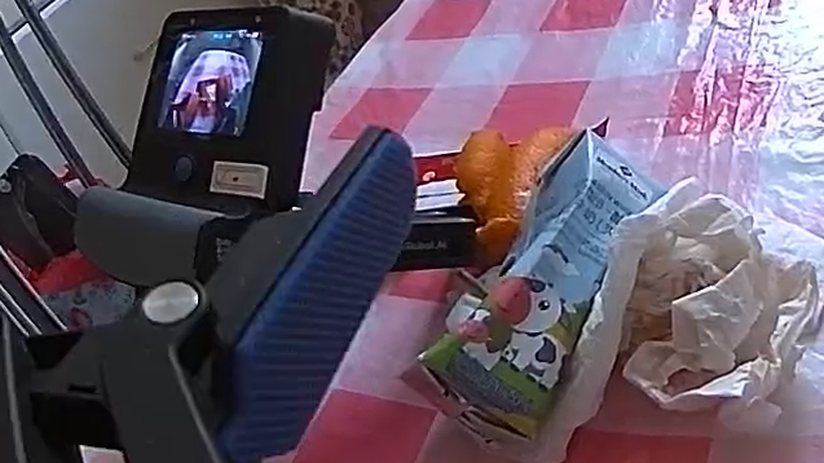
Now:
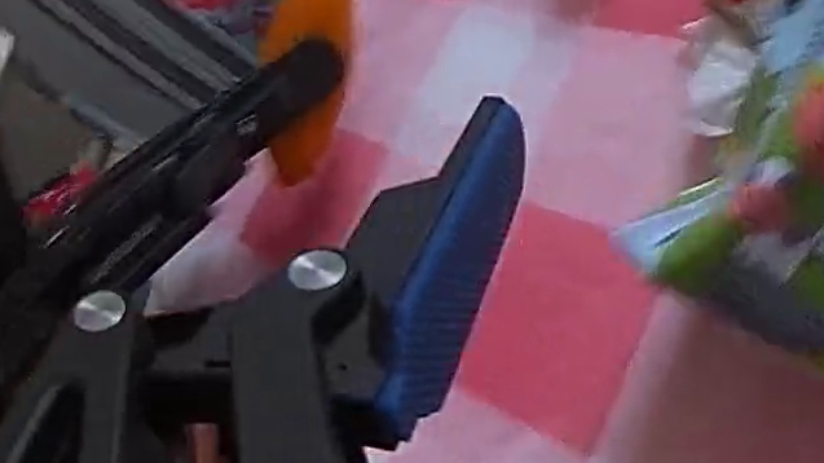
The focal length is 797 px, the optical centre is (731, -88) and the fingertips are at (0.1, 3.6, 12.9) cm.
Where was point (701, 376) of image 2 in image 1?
out of view
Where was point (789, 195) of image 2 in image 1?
[489, 327]
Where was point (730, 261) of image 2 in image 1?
[459, 354]
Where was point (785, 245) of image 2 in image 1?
[488, 351]
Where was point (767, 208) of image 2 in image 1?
[477, 331]
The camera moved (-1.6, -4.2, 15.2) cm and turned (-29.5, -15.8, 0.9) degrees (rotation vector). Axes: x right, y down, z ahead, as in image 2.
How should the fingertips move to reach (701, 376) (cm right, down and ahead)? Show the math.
In image 1: out of view, so can't triangulate
Depth: about 15.9 cm
Right of the camera: about -0.7 cm
Down from the camera: about 10.5 cm
Offset = (right, down, depth) - fingertips = (-0.7, 10.5, 15.9) - (0.1, 3.6, 12.9) = (-0.8, 6.9, 3.0) cm
If I closed now, would that point be between the fingertips? no
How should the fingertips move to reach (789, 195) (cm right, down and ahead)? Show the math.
In image 1: (489, 327)
Lens distortion: too large to triangulate
Depth: about 11.9 cm
Right of the camera: about 0.9 cm
Down from the camera: about 4.4 cm
Offset = (right, down, depth) - fingertips = (0.9, 4.4, 11.9) - (0.1, 3.6, 12.9) = (0.8, 0.8, -1.0) cm
If I closed now, would that point be between the fingertips? yes
